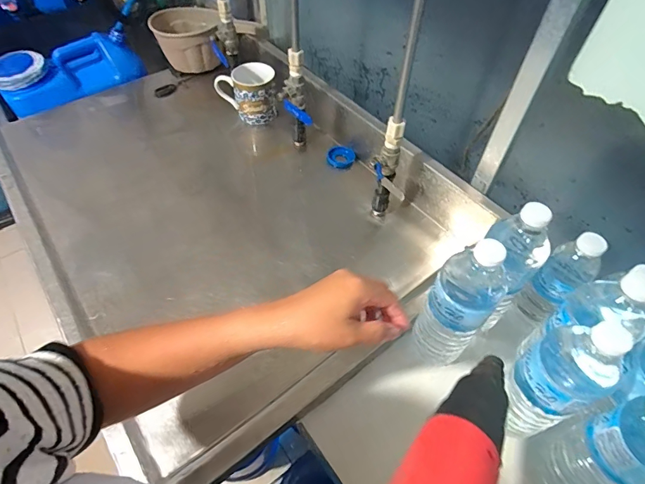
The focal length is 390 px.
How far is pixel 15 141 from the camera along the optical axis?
99.2 centimetres

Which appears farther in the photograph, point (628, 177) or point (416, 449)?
point (628, 177)

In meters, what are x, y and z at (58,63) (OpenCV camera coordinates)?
(-0.689, -0.466, 1.024)

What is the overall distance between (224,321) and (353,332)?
0.386 feet

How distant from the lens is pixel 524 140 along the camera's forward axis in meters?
0.557

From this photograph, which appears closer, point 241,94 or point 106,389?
point 106,389

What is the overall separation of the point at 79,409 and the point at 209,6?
3.640 feet

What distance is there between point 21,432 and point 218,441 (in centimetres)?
29.4

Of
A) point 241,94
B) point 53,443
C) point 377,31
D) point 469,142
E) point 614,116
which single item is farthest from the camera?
point 241,94

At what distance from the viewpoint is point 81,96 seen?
3.263 feet

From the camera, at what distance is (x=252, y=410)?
522 millimetres

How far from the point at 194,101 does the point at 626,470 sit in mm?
1084

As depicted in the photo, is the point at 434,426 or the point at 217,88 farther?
the point at 217,88

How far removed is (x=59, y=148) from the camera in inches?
41.72

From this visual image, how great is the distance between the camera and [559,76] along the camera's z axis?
1.565 feet

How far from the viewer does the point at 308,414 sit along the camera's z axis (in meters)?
0.558

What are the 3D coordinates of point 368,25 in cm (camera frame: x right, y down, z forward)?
(9.0, -42.5, 77.1)

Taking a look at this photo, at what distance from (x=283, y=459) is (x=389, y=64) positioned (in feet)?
3.800

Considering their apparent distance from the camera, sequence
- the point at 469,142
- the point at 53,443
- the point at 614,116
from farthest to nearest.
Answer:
the point at 469,142 → the point at 614,116 → the point at 53,443

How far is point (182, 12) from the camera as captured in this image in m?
1.046

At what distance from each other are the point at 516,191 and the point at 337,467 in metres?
0.485

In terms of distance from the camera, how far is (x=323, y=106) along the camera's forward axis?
0.889m

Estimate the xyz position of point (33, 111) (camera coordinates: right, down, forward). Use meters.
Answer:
(-0.700, -0.317, 0.952)
